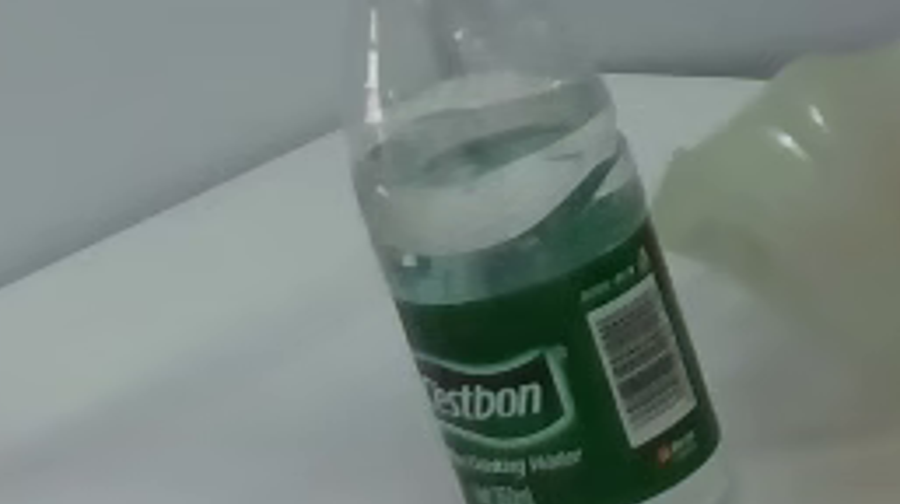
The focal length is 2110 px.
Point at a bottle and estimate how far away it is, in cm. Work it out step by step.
Pixel: (502, 194)
Opposite edges: (386, 272), (638, 185)
Apparent span = sqrt((638 - 386)^2 + (272 - 185)^2) = 267 px
Real span: about 5.7 cm
Depth = focal length * real span / apparent span = 2110 * 5.7 / 267 = 45.0 cm
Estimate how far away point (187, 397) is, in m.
0.71
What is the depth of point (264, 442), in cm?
64.7
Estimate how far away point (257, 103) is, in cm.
99.7
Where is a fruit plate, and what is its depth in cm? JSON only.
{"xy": [821, 197], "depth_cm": 57.8}
